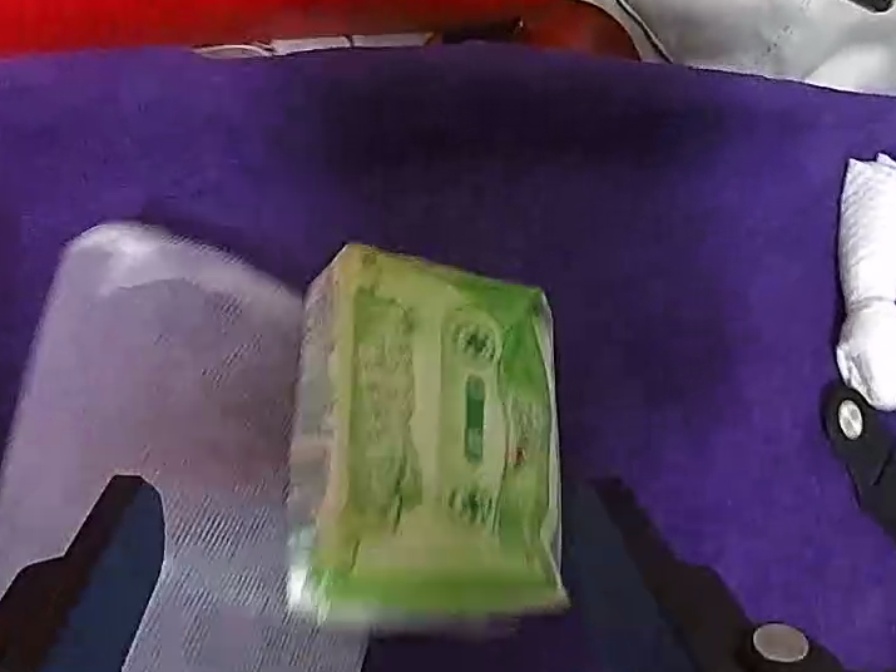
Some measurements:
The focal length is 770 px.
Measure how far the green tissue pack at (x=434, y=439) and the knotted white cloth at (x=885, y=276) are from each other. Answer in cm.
~17.1 centimeters

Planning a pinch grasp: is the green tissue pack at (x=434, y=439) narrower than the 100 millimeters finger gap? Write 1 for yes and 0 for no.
1

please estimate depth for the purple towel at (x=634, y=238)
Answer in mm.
~208 millimeters

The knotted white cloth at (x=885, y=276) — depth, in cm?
~21.0 centimeters

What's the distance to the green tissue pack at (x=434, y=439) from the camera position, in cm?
~14.4 centimeters

